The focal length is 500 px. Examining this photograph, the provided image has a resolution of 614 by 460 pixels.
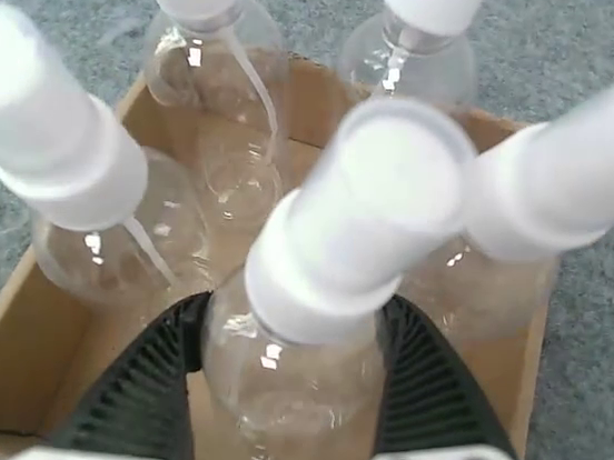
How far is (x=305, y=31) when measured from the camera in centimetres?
31.2

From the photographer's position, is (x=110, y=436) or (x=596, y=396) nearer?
(x=110, y=436)

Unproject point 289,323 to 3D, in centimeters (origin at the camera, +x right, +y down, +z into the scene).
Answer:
(-0.3, 1.8, 9.5)

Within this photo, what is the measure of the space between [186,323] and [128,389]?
0.083 feet

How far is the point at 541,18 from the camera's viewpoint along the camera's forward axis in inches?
12.77

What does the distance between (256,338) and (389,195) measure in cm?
5.6

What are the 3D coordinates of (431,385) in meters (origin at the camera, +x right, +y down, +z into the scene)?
(0.024, 0.030, 0.099)

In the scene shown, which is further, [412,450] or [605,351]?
[605,351]

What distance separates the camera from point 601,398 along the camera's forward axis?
8.78 inches

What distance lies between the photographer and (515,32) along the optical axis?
320 mm

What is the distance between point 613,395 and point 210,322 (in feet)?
0.65

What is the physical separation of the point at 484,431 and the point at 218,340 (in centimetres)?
5.9

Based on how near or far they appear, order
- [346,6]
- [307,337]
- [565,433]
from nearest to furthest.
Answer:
[307,337], [565,433], [346,6]

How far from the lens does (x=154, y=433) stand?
89 millimetres

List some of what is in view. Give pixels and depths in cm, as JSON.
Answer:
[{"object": "spray bottle", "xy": [303, 377], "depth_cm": 11.2}]

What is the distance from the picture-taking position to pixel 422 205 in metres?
0.07

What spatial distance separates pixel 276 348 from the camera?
0.354ft

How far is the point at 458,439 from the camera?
88 mm
